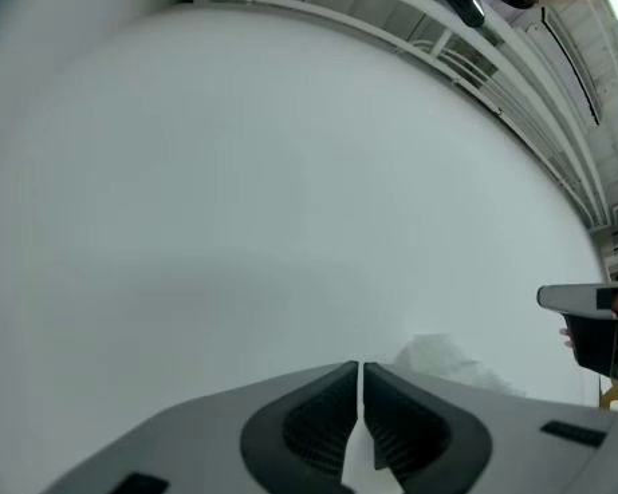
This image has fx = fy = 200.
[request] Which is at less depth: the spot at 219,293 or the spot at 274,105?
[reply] spot at 219,293
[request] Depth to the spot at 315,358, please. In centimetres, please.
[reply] 21.5
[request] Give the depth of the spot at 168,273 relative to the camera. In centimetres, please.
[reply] 22.1
